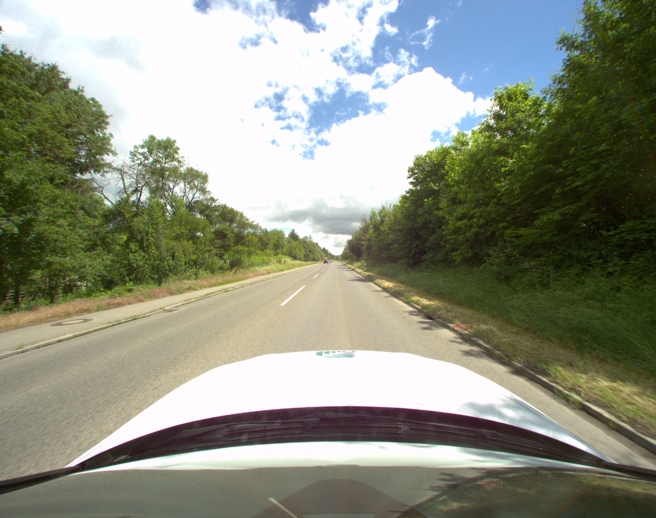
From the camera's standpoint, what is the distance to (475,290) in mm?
7594

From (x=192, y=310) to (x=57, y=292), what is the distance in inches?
446

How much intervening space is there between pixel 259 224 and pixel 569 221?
2693 centimetres

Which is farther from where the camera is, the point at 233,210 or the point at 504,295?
the point at 233,210

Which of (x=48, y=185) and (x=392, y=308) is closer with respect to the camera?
(x=392, y=308)

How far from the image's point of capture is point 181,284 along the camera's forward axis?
13.3 meters

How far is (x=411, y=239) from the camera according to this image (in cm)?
2189

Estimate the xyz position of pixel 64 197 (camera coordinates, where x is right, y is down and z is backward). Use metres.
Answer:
(-9.32, -2.07, -8.54)

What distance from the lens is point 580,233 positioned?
8207 mm

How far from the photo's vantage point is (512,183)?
7.94 meters

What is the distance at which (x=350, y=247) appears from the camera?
213 feet

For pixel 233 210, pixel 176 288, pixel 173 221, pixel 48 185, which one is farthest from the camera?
pixel 233 210

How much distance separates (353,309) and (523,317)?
4.20 m

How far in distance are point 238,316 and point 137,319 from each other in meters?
3.35

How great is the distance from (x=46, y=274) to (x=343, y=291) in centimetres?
1176

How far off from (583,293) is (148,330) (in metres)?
10.3

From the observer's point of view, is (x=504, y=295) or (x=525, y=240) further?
(x=525, y=240)

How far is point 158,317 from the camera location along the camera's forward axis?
24.8ft

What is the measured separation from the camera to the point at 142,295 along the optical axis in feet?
34.5

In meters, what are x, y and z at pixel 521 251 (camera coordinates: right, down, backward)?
(6.89, -0.22, -8.95)

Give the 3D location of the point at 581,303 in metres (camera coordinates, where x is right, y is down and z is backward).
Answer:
(5.21, 0.95, -5.14)

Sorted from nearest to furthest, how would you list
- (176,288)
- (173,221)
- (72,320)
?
1. (72,320)
2. (176,288)
3. (173,221)

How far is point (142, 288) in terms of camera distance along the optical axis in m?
12.4
